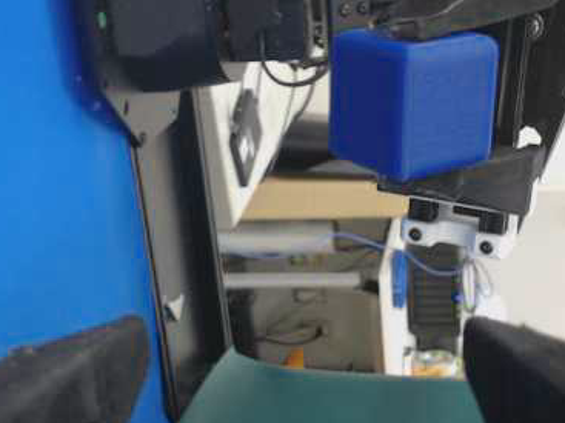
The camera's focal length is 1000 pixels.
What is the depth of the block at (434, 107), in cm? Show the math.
Actual size ≈ 5.2 cm
Edges: (331, 104), (494, 109)
Size in the image = √((494 − 331)² + (109 − 104)²) = 163 px
Distance from the camera = focal length × actual size / size in the image = 1000 × 5.2 / 163 = 31.9 cm
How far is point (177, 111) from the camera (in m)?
0.890
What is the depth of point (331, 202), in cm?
248.2
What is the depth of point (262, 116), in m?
1.313
